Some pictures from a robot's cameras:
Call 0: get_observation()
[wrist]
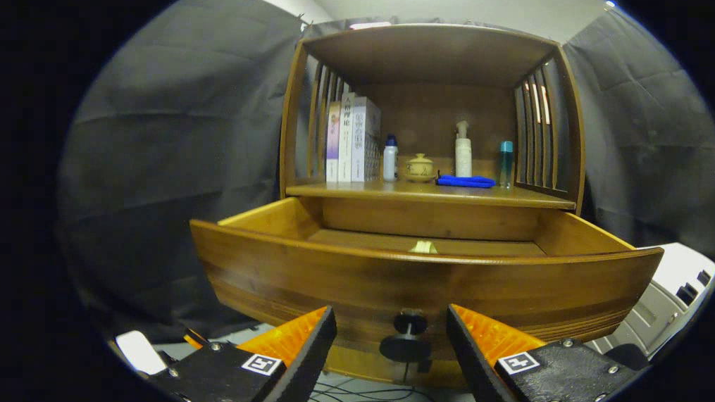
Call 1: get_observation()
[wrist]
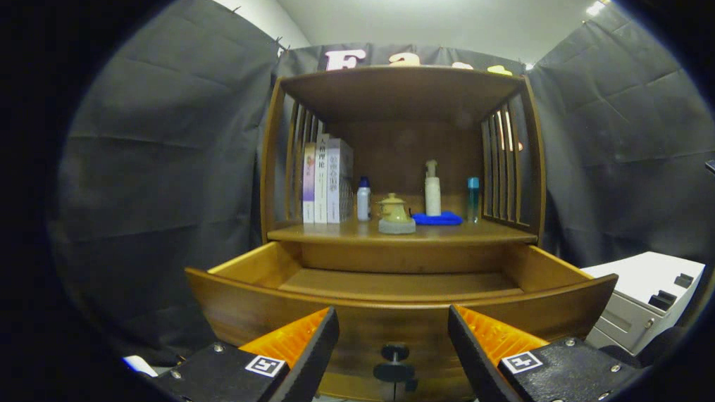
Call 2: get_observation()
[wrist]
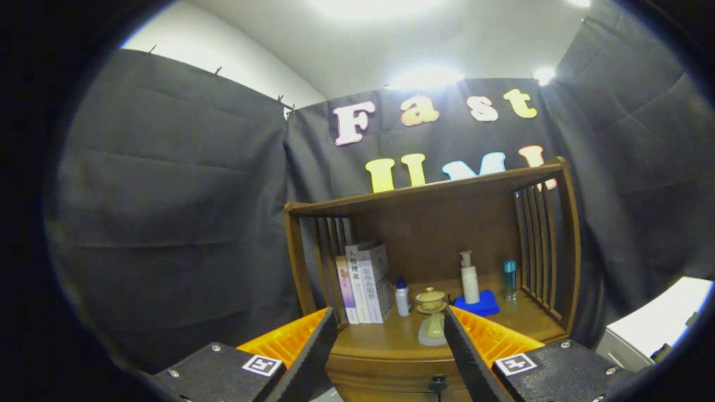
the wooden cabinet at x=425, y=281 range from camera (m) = 0.68
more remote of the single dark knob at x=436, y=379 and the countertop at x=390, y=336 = countertop
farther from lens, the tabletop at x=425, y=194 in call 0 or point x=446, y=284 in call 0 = tabletop at x=425, y=194 in call 0
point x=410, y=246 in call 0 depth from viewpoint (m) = 0.42
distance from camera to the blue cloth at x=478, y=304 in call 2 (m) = 0.52
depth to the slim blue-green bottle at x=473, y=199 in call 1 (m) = 0.61
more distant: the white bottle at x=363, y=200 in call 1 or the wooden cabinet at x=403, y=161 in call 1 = wooden cabinet
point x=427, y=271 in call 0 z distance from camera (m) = 0.14
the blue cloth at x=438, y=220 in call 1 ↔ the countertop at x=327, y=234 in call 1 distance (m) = 0.28
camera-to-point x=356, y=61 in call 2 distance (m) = 2.37
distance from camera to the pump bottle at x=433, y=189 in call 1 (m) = 0.63
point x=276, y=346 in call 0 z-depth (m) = 0.09
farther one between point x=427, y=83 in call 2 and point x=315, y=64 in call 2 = point x=315, y=64 in call 2
